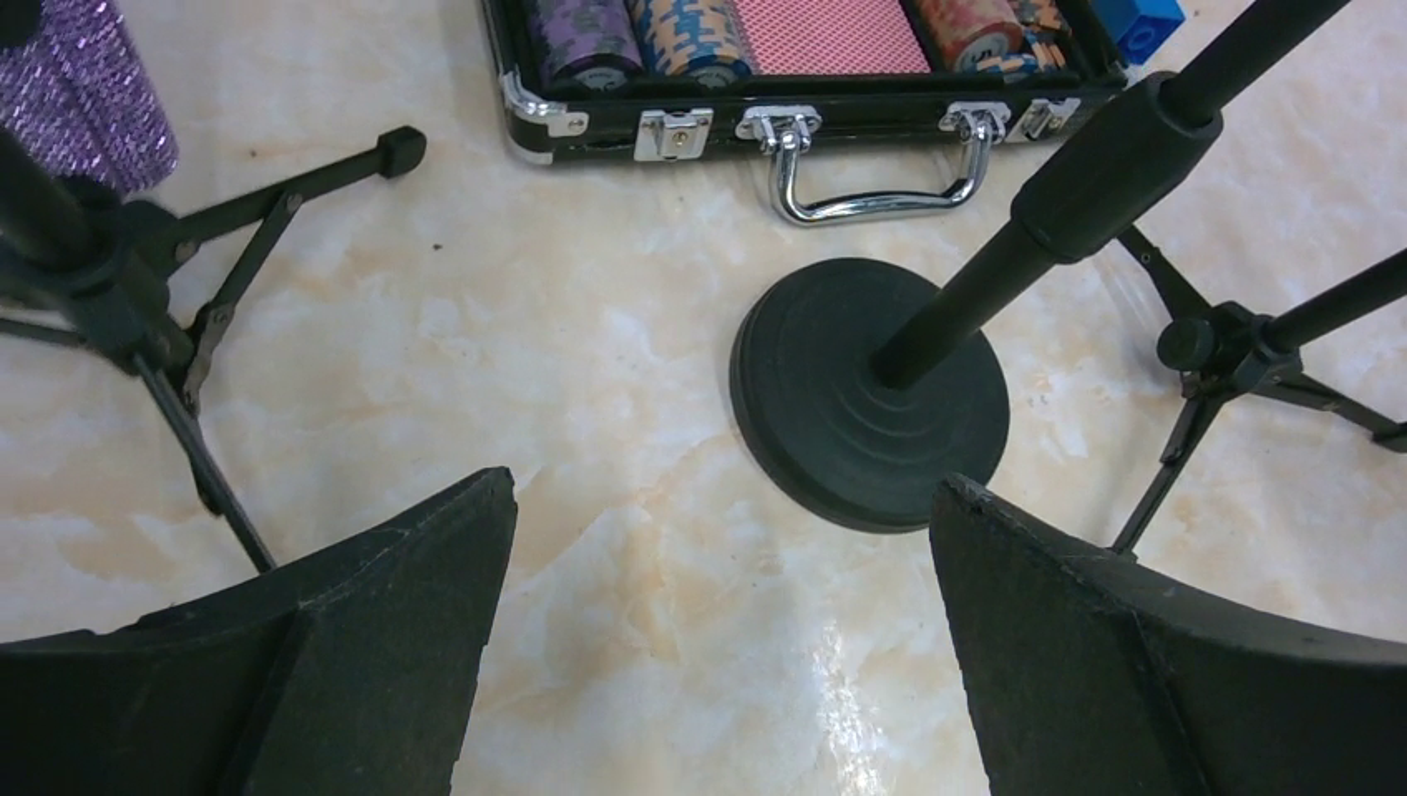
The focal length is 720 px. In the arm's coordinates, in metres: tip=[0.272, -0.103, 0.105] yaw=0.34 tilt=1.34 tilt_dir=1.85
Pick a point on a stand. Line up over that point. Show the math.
Stand: pixel (95, 249)
Going straight down, the gripper lands at: (647, 584)
Error right in the image ≈ -0.138 m
Error up in the image ≈ 0.051 m
Image right, in the arm's axes = (cos(yaw), sin(yaw)) = (cos(0.34), sin(0.34)) = (0.943, 0.333)
Image up, in the arm's axes = (-sin(yaw), cos(yaw)) = (-0.333, 0.943)
Move = error right · image right + error up · image up = -0.138 · (0.943, 0.333) + 0.051 · (-0.333, 0.943) = (-0.147, 0.002) m
Target = tip + move = (0.272, -0.103) + (-0.147, 0.002) = (0.125, -0.101) m
Distance to move = √((-0.147)² + 0.002²) = 0.147 m
Lined up before moving (within 0.02 m)? 0.147 ≥ 0.02, so no
